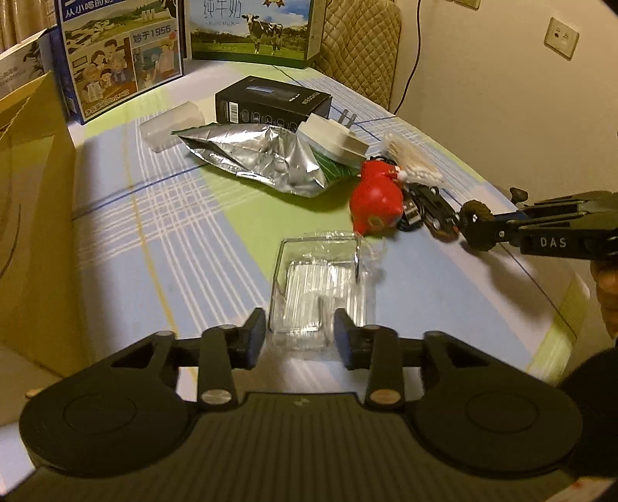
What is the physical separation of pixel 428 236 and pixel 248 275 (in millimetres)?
164

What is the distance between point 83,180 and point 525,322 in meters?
0.49

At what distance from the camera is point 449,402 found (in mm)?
53

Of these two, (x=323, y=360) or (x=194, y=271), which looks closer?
(x=323, y=360)

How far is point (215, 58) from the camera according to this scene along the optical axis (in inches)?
20.54

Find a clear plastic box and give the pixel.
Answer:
[319,282]

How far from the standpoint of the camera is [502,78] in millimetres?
549

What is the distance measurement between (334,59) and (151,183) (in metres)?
0.66

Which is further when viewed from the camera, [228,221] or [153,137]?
[153,137]

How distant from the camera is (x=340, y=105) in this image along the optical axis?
0.41 m

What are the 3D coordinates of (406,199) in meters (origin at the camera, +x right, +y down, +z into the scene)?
(0.093, -0.040, 0.243)

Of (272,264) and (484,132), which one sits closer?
(272,264)

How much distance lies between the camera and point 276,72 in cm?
48.5

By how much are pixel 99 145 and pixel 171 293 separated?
27.6 cm

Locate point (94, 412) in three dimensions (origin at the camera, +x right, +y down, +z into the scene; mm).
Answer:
(-47, 38, 44)

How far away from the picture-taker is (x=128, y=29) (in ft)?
0.98

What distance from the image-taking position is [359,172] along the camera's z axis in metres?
0.29

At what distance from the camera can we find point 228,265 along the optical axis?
214 millimetres
